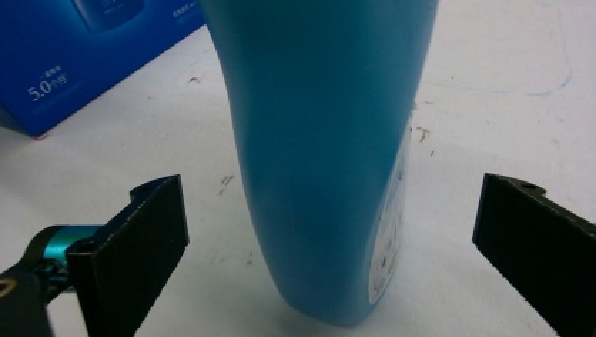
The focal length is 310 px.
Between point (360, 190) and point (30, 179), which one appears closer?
point (360, 190)

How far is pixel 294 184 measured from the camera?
0.267 ft

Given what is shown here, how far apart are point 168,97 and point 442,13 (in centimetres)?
28.4

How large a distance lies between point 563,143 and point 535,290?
0.152 meters

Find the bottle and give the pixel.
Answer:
(322, 139)

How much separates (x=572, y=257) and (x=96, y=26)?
35.5 centimetres

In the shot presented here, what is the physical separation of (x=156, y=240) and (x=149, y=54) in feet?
1.038

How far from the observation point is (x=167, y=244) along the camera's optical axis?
0.083 metres

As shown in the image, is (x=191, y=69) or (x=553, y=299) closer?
(x=553, y=299)

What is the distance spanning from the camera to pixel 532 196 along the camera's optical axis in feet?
0.247

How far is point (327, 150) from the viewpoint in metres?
0.074

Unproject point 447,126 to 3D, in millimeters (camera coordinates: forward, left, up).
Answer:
(203, -98, 28)

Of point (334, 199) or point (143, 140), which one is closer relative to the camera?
point (334, 199)

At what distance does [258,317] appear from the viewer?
136mm

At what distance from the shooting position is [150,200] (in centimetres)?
7.7

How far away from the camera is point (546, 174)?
6.57 inches

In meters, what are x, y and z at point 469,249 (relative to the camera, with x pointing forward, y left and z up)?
(0.145, -0.080, -0.038)

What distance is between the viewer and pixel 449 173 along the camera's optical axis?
0.578 feet

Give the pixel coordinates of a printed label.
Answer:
(389,232)
